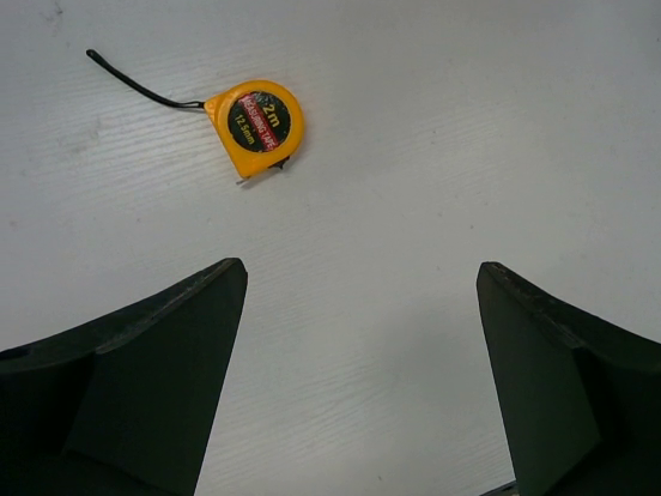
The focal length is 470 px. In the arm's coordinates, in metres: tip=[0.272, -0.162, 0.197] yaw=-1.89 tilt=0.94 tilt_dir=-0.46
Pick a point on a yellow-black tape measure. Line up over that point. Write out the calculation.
Yellow-black tape measure: pixel (256, 127)
Going straight down, the gripper lands at: (323, 253)
Offset right in the picture ~ -0.045 m
Offset up in the picture ~ 0.082 m
Picture right, in the arm's axes = (cos(yaw), sin(yaw)) = (cos(-1.89), sin(-1.89)) = (-0.314, -0.949)
Picture up, in the arm's axes = (-sin(yaw), cos(yaw)) = (0.949, -0.314)
Move = offset right * picture right + offset up * picture up = -0.045 * (-0.314, -0.949) + 0.082 * (0.949, -0.314) = (0.092, 0.017) m
New position = tip + move = (0.272, -0.162) + (0.092, 0.017) = (0.364, -0.145) m
Length of the move = sqrt(0.092**2 + 0.017**2) = 0.094 m
Lined up already (within 0.02 m)? 0.094 >= 0.02, so no
